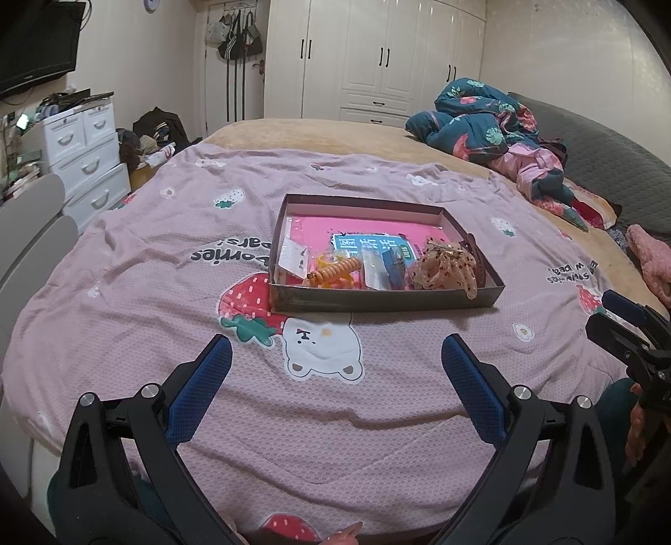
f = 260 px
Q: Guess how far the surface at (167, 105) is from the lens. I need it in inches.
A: Depth: 71.8 in.
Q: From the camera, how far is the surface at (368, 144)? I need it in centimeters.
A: I'd say 101.8 cm.
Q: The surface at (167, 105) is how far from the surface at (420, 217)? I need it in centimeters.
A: ~278.0 cm
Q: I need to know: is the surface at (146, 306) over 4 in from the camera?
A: yes
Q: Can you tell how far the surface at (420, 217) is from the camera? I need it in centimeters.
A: Close to 47.0 cm.
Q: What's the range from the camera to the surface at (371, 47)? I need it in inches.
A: That's 74.1 in.
